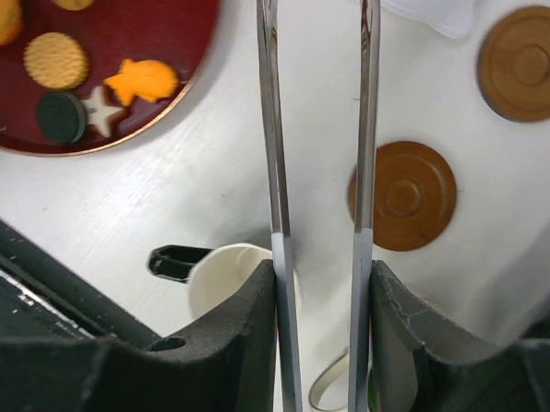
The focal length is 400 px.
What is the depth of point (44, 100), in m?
0.343
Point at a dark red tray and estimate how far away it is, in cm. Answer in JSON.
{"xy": [139, 29], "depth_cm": 35.6}
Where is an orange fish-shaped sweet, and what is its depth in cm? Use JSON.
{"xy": [145, 78], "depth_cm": 34.7}
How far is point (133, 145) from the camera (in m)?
0.373
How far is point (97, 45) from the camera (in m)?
0.354
